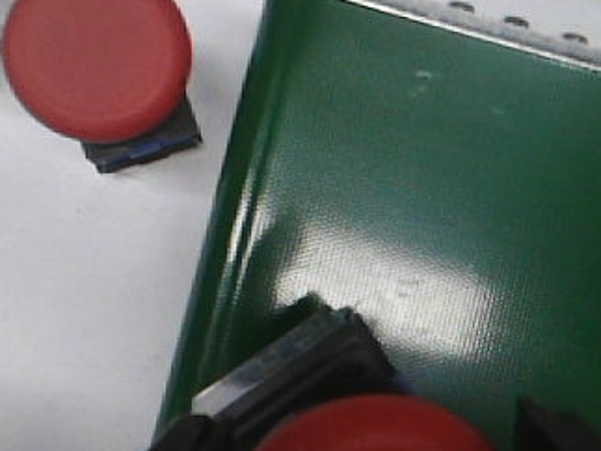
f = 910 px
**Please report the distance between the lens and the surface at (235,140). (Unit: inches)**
8.2

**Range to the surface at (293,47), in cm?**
20.3

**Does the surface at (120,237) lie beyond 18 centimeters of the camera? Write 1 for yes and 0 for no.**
1

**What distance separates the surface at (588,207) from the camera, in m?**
0.206

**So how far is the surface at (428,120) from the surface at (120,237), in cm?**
10.7

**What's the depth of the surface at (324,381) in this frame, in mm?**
152

